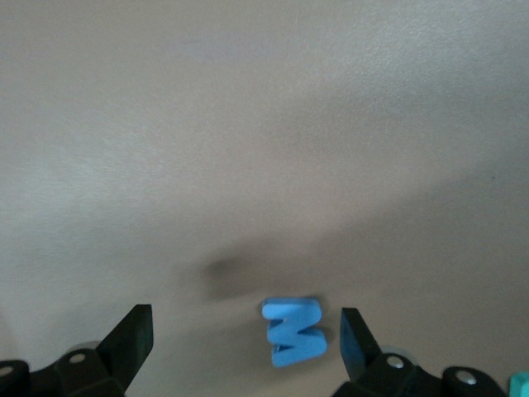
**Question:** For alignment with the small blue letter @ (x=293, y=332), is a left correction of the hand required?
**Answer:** No.

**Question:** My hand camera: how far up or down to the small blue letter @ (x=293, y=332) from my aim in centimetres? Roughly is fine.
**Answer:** In the tool frame, the up-or-down offset from the tool line to the small blue letter @ (x=293, y=332) is 1cm down.

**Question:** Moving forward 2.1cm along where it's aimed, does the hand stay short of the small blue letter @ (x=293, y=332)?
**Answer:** No.

